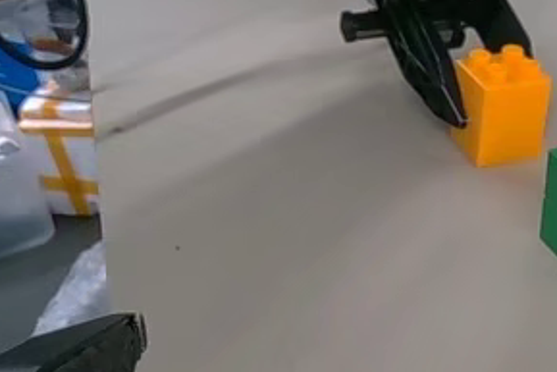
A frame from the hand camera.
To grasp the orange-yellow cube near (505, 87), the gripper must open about 3.6 cm.
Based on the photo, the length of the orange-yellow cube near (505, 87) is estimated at 5.1 cm.
